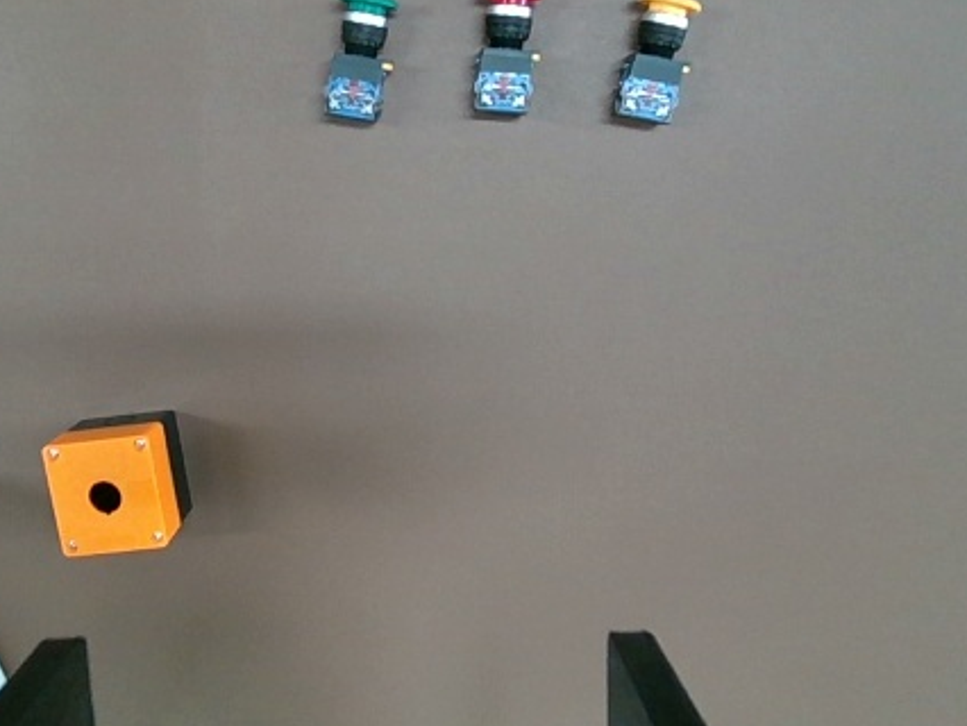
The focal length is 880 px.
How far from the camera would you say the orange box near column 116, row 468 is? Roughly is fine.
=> about 57 centimeters
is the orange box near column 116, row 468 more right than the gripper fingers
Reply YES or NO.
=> NO
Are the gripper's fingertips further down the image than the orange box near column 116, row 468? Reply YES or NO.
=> YES
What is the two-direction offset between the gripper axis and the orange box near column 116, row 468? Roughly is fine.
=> left: 17 centimeters and down: 8 centimeters
